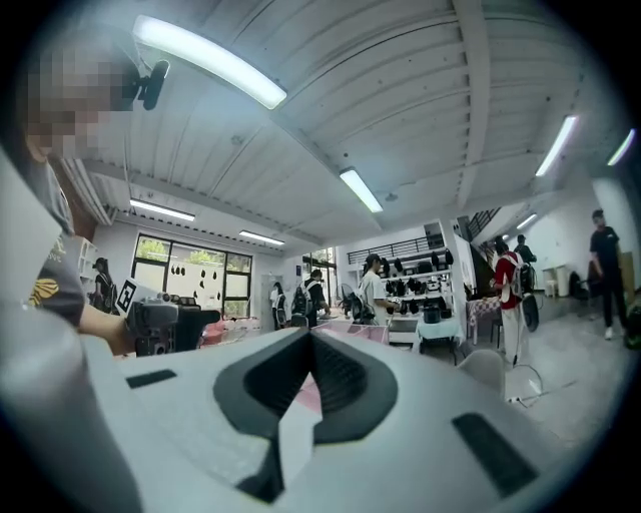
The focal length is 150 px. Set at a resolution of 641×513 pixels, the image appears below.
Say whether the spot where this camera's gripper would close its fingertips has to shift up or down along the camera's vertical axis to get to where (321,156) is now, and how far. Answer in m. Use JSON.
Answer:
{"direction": "up", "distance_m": 1.197}

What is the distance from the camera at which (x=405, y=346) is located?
98.68 inches

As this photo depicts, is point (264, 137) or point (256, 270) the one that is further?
point (256, 270)

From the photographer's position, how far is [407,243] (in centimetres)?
798.5

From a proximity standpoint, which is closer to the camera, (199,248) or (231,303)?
(199,248)

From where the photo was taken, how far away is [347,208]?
2.974 metres

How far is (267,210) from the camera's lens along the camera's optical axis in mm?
2952

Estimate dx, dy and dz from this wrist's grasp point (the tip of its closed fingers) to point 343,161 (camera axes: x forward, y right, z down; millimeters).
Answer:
(1700, 400, -1297)

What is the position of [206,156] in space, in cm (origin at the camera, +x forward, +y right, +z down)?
(149.5, -135.8, -126.1)

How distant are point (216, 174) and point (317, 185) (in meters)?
1.541

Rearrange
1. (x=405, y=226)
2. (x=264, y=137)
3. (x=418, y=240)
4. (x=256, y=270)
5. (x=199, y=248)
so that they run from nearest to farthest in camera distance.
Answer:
(x=264, y=137) < (x=405, y=226) < (x=199, y=248) < (x=256, y=270) < (x=418, y=240)

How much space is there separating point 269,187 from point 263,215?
0.968 m

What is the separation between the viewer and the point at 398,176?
2020 millimetres

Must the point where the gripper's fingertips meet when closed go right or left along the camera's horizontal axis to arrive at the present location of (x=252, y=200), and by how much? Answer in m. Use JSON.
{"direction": "left", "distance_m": 1.093}

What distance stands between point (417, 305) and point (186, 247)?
5704mm

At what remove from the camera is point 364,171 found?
1973 millimetres

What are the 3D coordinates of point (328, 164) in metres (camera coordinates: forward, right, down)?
(1.668, 0.177, -1.096)

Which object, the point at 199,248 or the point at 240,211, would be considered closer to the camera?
the point at 240,211

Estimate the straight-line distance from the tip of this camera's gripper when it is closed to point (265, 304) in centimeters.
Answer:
478.9

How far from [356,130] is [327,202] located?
4.849ft

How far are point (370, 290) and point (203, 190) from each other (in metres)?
2.974

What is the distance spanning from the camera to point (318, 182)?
2.215 metres

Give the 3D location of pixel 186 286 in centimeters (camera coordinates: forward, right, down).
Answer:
(338.8, -344.4, 83.3)

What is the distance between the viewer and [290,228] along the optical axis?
3711 mm

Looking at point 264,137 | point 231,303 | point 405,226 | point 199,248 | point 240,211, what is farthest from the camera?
point 231,303

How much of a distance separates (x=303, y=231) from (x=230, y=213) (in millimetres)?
1994

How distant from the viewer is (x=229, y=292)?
4292mm
